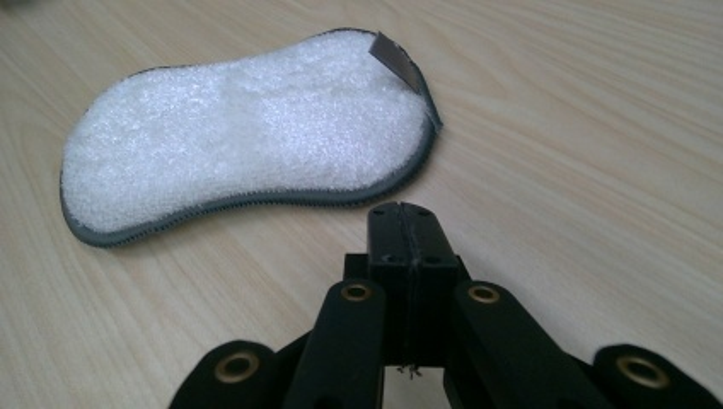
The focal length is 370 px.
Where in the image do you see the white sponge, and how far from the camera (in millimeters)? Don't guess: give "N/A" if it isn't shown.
x=248, y=132, 156 millimetres
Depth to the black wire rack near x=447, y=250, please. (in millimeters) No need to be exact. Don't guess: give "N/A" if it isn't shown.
N/A
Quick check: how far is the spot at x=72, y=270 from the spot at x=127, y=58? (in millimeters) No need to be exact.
132 millimetres
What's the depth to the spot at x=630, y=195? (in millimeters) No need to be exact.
143 millimetres
